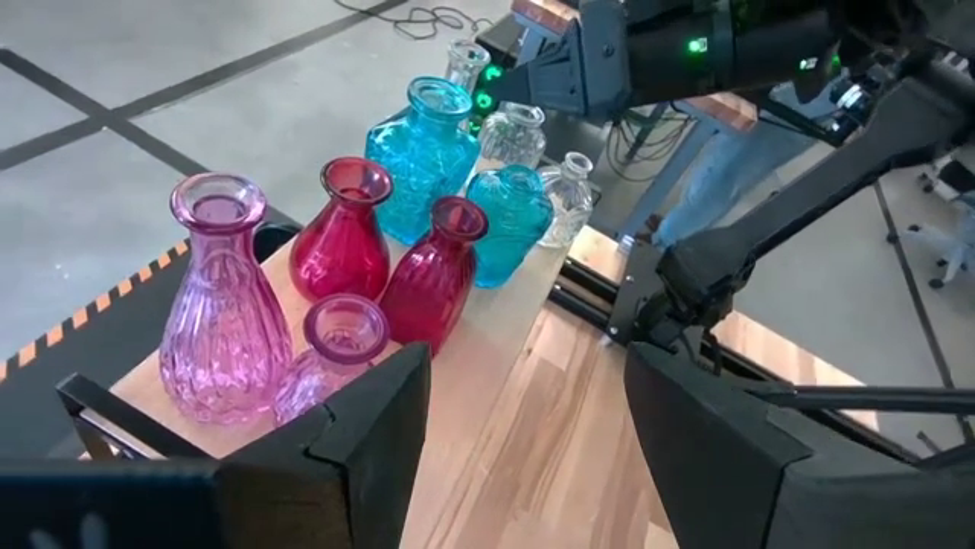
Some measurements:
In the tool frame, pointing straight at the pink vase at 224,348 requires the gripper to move down.
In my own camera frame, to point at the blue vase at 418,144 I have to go up.
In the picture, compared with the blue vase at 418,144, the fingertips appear lower.
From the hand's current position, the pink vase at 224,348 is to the left.
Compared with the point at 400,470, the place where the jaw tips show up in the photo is higher.
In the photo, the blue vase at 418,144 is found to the left of the gripper.
